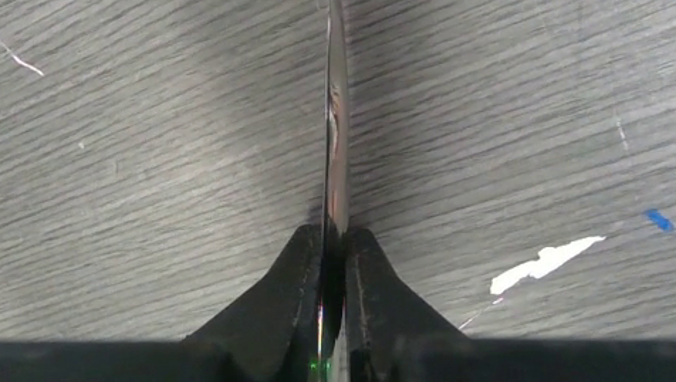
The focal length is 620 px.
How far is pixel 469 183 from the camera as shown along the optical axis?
0.140m

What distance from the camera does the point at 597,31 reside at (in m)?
0.121

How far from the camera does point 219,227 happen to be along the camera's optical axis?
0.155 meters

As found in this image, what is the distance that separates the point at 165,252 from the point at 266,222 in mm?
30

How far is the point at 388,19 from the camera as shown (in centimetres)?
12.6

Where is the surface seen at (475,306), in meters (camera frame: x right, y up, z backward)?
(0.034, -0.029, -0.154)

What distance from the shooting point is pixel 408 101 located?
0.437ft

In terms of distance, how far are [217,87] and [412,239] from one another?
0.190 feet

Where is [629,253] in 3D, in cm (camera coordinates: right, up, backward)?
(6.7, -1.4, -14.1)

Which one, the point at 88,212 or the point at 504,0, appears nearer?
the point at 504,0

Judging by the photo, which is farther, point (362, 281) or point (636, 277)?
point (636, 277)

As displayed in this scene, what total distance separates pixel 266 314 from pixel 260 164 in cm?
6.1

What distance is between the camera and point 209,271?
162 mm

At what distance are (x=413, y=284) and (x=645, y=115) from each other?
66 mm

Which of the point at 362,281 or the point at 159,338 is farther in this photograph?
the point at 159,338

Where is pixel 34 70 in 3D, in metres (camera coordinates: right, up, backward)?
(-0.071, 0.028, -0.144)

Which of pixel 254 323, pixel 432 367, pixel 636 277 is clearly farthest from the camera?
pixel 636 277

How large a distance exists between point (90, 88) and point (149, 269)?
0.050 meters

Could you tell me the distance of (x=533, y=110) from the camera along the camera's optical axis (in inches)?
5.11

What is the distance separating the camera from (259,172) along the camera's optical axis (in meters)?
0.147

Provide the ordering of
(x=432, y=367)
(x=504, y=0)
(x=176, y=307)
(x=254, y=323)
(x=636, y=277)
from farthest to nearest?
(x=176, y=307)
(x=636, y=277)
(x=504, y=0)
(x=254, y=323)
(x=432, y=367)

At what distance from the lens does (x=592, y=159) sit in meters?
0.133

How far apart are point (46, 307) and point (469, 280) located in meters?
0.119
